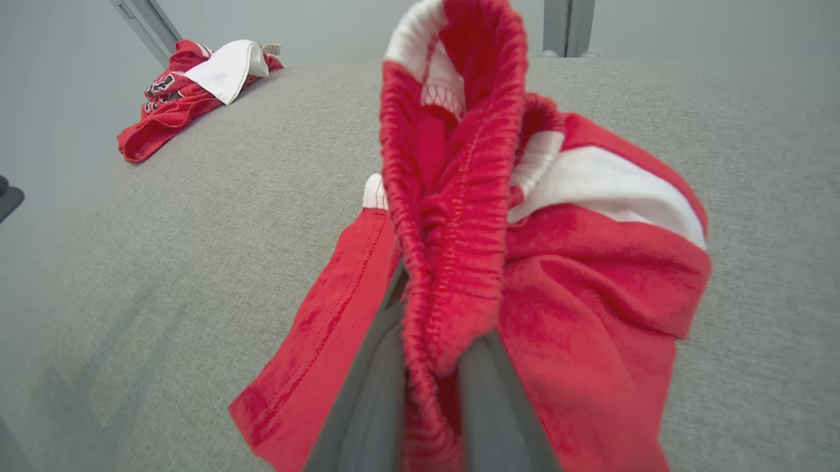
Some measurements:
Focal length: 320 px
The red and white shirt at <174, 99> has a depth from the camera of 16.4 in.
